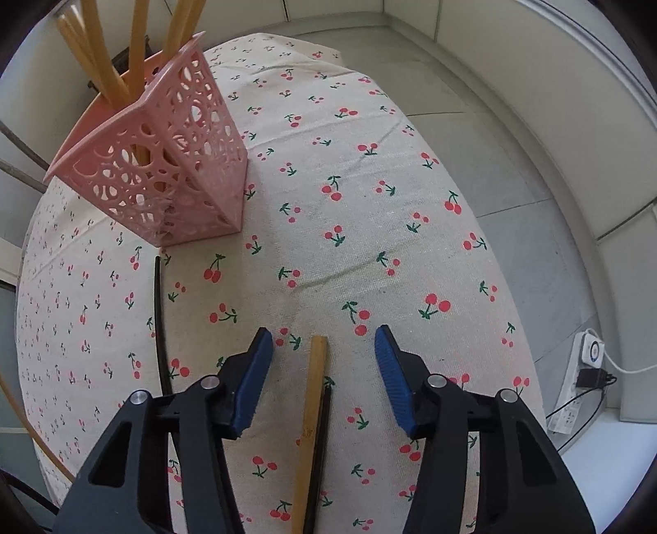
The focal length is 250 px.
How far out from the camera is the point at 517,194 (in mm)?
417

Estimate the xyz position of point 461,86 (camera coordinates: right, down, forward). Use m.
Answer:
(0.423, -0.566, 0.533)

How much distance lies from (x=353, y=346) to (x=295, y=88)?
0.721ft

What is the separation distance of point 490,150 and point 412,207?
528 mm

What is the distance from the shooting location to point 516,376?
10.4cm

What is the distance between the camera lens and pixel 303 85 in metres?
0.188

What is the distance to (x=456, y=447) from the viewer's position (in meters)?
0.048

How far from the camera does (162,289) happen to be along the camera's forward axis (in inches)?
5.58

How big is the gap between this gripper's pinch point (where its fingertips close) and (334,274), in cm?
3.5

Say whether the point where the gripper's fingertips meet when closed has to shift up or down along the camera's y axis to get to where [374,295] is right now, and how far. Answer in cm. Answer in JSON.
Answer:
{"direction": "up", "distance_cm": 2.4}

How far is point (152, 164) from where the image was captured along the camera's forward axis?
77 mm

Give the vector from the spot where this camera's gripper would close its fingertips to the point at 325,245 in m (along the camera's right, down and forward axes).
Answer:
(0.000, -0.050, 0.009)

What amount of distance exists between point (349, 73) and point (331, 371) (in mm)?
257

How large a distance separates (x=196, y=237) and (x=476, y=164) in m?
0.555

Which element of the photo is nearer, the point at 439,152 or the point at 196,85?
the point at 196,85

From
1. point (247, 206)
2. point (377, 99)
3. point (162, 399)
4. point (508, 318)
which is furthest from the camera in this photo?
point (377, 99)

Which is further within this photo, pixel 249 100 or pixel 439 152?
pixel 439 152

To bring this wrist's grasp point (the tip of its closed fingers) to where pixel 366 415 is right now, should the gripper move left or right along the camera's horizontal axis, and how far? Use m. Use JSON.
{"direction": "right", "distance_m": 0.021}

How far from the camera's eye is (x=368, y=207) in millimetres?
143

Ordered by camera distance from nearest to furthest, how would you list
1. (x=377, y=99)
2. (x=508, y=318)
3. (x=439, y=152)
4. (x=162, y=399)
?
(x=162, y=399)
(x=508, y=318)
(x=377, y=99)
(x=439, y=152)

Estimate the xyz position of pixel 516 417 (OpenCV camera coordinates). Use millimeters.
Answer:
(61, 47, 53)

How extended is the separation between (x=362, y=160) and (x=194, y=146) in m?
0.105

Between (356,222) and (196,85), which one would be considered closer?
(196,85)

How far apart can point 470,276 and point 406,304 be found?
42mm

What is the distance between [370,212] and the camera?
0.142m

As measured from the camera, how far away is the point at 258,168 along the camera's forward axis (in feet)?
0.524

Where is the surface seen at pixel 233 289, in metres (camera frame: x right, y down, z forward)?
(-0.051, 0.010, 0.137)
